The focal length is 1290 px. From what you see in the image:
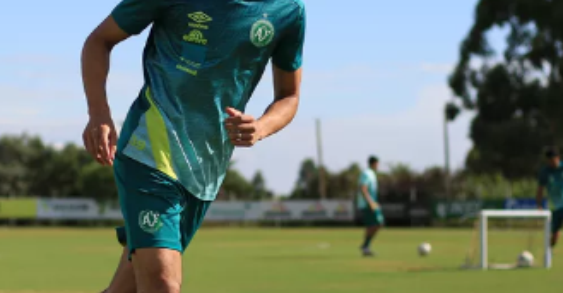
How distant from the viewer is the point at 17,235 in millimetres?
51787

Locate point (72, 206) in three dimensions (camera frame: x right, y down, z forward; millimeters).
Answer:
(-11653, 3343, 72339)

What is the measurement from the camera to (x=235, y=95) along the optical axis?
548 centimetres

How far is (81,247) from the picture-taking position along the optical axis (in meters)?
36.7

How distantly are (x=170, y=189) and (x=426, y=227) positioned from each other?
58126 millimetres

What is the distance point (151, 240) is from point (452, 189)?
72.4 metres

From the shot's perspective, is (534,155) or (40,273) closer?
(40,273)

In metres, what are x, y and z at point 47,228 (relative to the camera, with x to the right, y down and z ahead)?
(-12.08, 4.23, 66.79)

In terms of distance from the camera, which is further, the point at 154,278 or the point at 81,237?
the point at 81,237

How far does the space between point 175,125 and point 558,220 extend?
19348 millimetres

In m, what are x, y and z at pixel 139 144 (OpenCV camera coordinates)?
(-0.59, -0.01, 5.36)

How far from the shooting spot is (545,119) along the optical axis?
2708 inches

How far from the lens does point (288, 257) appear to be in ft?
94.3

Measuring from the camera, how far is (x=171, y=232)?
5.33m

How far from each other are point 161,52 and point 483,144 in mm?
64439

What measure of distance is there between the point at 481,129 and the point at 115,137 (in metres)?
64.9

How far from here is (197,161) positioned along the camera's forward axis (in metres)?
5.39

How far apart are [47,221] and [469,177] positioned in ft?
82.2

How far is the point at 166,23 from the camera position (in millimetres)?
5441

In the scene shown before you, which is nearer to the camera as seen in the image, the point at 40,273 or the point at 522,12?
the point at 40,273

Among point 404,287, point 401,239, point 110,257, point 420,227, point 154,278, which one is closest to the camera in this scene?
point 154,278

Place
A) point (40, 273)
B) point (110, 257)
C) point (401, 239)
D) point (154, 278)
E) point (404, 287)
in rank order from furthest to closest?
point (401, 239)
point (110, 257)
point (40, 273)
point (404, 287)
point (154, 278)

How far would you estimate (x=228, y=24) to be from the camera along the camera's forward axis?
537 centimetres
